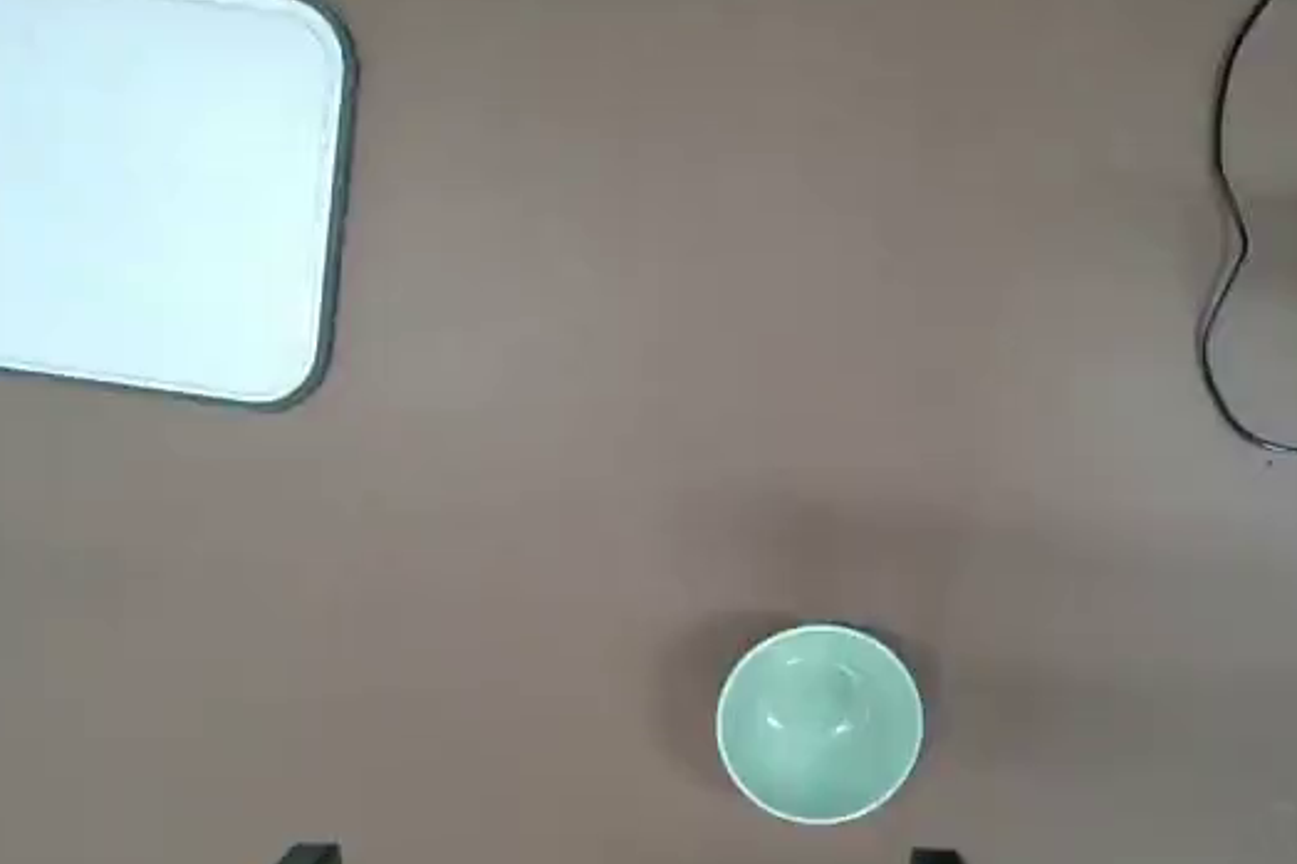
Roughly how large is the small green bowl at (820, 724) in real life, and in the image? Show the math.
Real size ≈ 12.3 cm
Opposite edges: (716, 725), (924, 725)
Size in pixels = 924 − 716 = 208 px
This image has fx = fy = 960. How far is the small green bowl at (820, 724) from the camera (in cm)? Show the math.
Distance from the camera = focal length × real size / size in pixels = 960 × 12.3 / 208 = 56.8 cm
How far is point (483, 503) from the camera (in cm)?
60.3
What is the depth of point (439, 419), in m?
0.597
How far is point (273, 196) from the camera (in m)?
0.576
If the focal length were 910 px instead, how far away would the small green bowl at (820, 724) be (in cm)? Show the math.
Distance from the camera = focal length × real size / size in pixels = 910 × 12.3 / 208 = 53.8 cm
